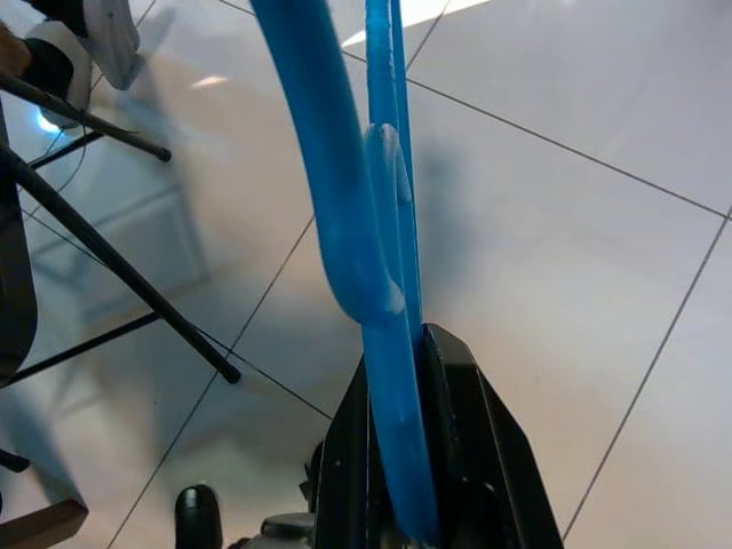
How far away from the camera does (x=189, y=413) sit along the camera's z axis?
2.366 feet

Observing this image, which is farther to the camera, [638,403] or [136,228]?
[136,228]

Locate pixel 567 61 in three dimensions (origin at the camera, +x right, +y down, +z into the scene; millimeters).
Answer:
(345, -360, 797)

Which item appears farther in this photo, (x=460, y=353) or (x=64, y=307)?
(x=64, y=307)

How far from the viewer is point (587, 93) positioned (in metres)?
0.78

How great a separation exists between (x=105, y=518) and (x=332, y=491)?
0.82 meters

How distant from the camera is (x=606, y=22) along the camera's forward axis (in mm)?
811

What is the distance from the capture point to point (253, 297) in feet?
2.48

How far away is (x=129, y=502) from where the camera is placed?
698 mm

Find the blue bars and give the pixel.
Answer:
(344, 195)

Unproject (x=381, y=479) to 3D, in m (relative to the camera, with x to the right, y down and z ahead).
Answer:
(0.002, 0.030, 0.066)

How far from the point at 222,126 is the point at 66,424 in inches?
22.69

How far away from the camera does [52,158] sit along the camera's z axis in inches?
35.38

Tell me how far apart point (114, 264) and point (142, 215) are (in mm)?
259

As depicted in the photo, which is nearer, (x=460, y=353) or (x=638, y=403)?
(x=460, y=353)

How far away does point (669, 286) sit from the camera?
2.217 ft

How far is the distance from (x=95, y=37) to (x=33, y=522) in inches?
33.21

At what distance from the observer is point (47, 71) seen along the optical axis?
0.84 m
